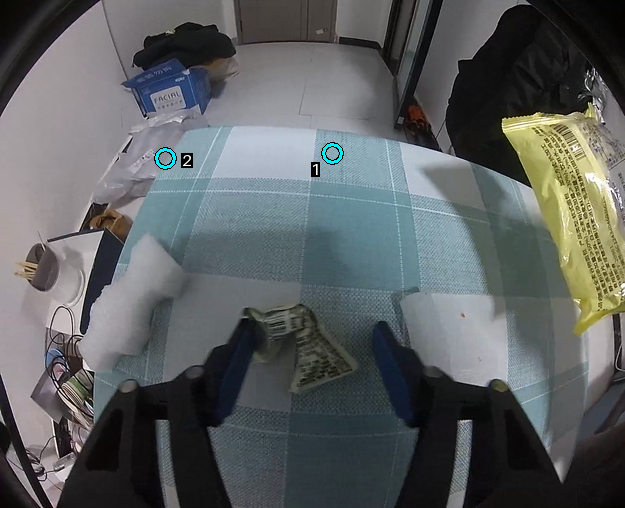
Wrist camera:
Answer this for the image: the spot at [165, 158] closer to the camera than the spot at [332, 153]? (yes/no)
no
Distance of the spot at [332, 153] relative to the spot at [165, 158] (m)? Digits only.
0.632
